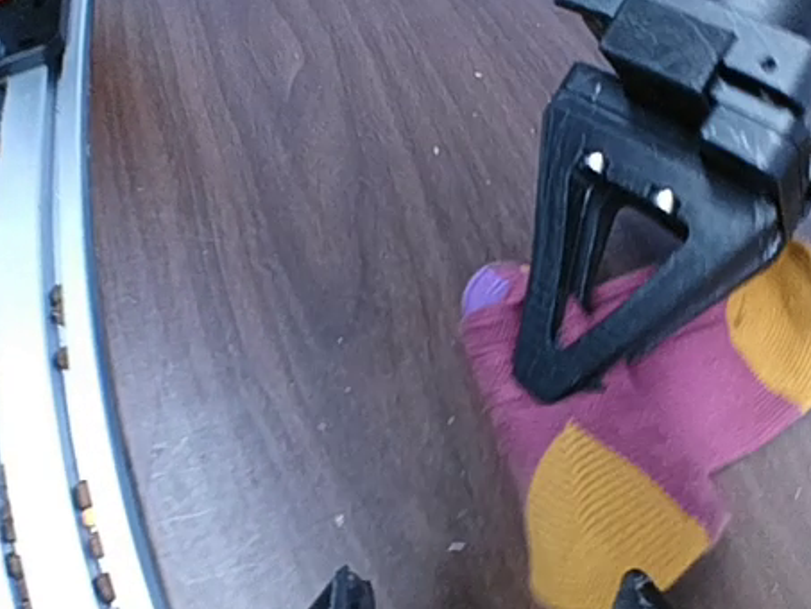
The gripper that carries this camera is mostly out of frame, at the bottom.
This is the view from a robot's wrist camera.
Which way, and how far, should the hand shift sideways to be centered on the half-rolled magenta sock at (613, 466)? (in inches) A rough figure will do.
Right by 1 in
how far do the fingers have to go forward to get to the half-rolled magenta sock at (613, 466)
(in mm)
About 46 mm
